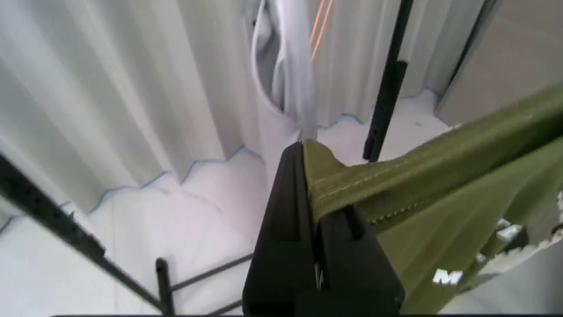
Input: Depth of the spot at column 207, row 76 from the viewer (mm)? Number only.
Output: 1070
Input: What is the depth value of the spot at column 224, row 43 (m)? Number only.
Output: 1.038
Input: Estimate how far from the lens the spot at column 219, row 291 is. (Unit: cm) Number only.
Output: 98.9
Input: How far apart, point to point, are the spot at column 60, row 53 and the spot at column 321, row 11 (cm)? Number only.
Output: 88.5
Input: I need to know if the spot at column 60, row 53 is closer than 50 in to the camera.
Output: yes
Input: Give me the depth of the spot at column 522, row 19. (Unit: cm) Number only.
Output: 109.6
